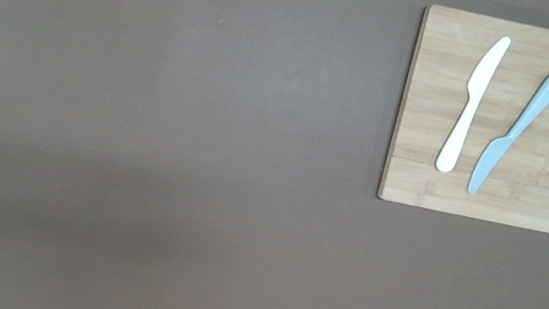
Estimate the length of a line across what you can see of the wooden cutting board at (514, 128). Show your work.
Actual size ≈ 23.9 cm
Edge pixels: (495, 221), (535, 27)
Size in pixels = √((535 − 495)² + (221 − 27)²) = 198 px
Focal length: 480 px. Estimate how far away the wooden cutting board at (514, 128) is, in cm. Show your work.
Distance = focal length × actual size ÷ size in pixels = 480 × 23.9 ÷ 198 = 57.9 cm
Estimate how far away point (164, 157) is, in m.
0.595
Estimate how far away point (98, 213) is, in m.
0.606
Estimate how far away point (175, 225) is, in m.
0.609
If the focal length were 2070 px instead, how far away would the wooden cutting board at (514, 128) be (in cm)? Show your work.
Distance = focal length × actual size ÷ size in pixels = 2070 × 23.9 ÷ 198 = 249.9 cm
